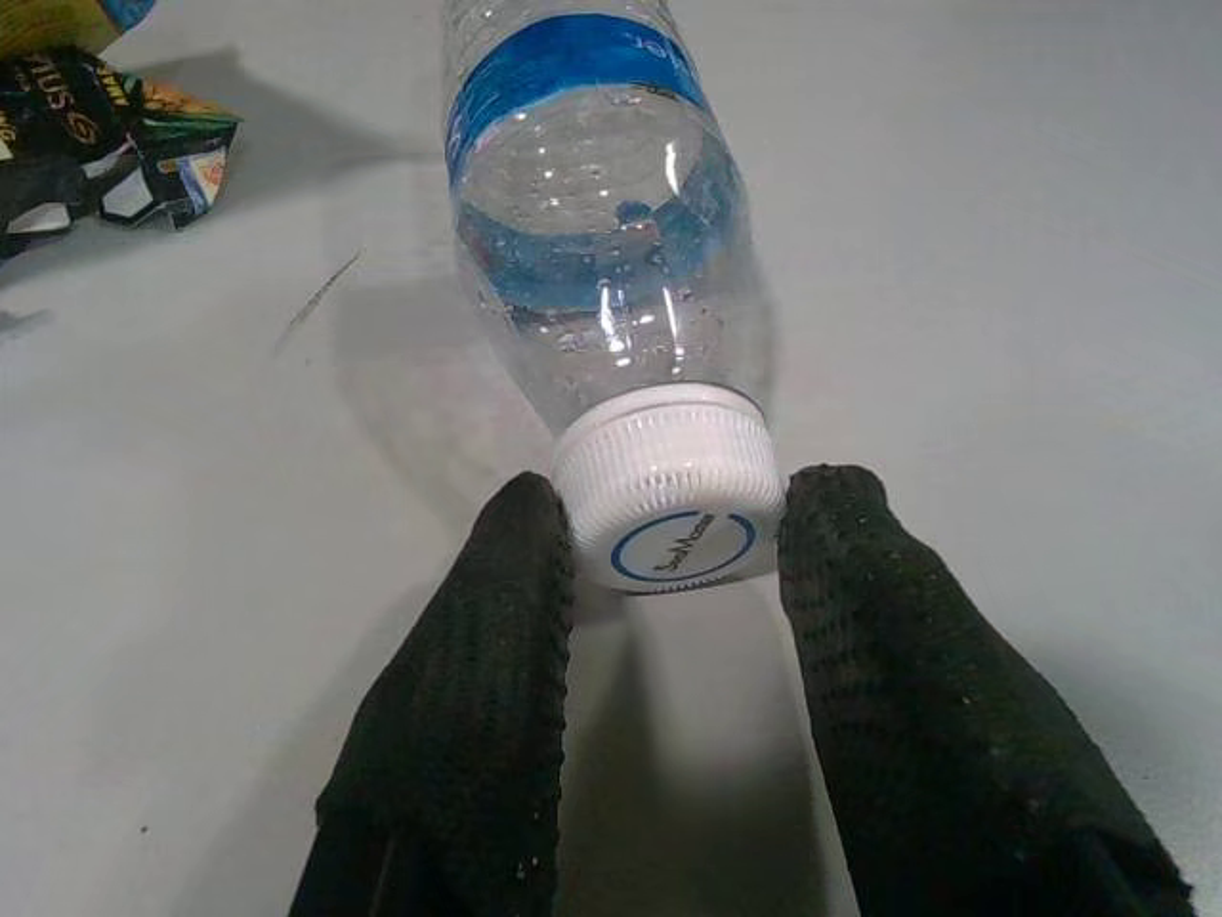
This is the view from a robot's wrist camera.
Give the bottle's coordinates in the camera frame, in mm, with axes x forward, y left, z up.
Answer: (114, 1, 28)
